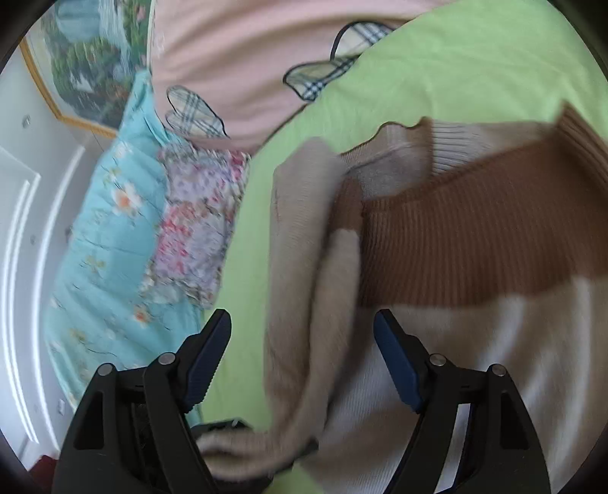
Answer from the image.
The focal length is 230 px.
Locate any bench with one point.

Not in the image.

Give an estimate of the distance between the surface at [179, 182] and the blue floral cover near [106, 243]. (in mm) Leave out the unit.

271

